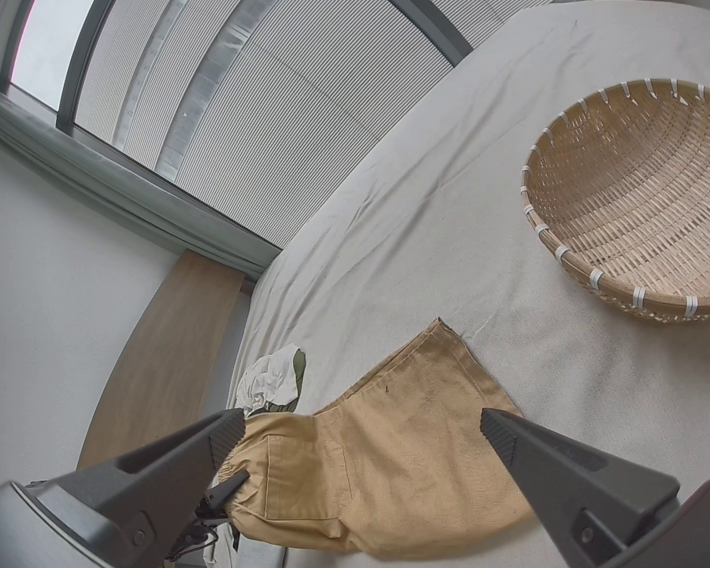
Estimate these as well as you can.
The camera is separated from the spot at [211, 232] by 1246 mm.
Of the spot at [192, 290] and the spot at [355, 97], the one nearer the lens is the spot at [355, 97].
Taking depth into account, the spot at [192, 290] and the spot at [213, 403] are 584 mm apart.
